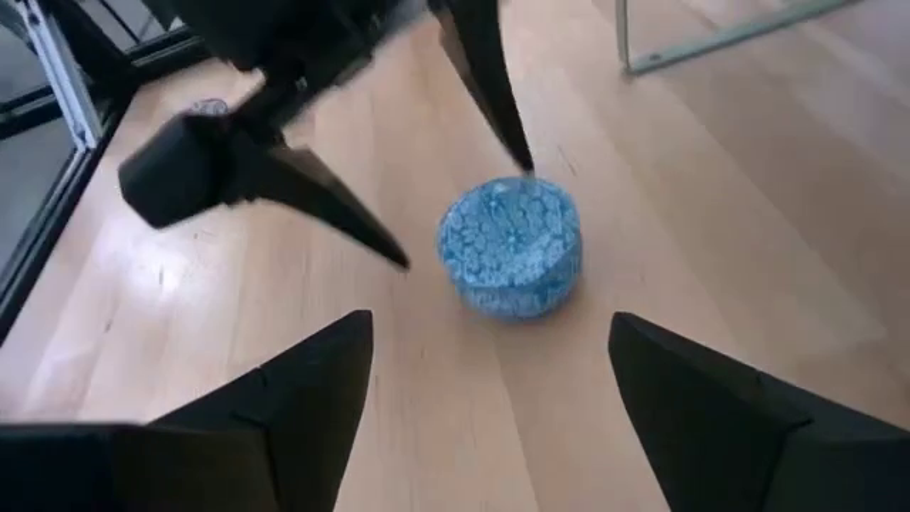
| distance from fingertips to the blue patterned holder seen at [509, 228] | 94 mm |
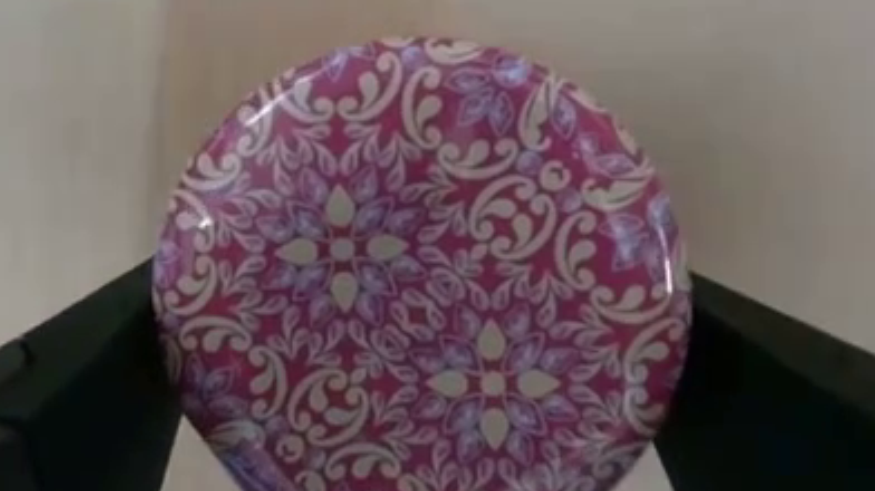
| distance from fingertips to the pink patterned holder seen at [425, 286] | 32 mm |
